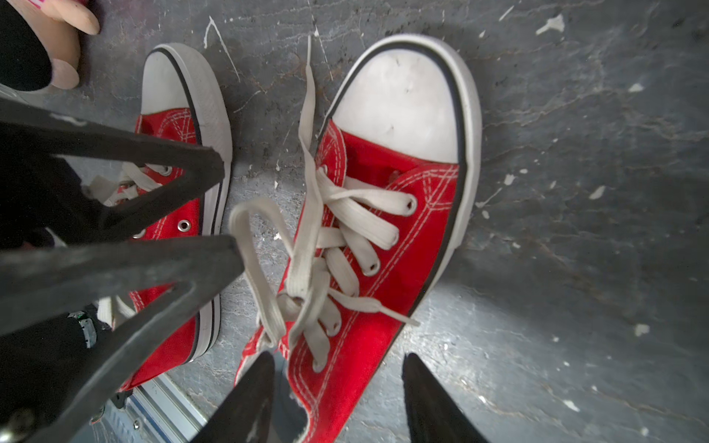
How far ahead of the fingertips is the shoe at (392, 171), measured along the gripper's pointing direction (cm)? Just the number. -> 5.3
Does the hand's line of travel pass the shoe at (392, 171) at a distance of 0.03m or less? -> No
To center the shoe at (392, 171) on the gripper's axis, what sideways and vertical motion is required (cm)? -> right 2.3; up 5.5
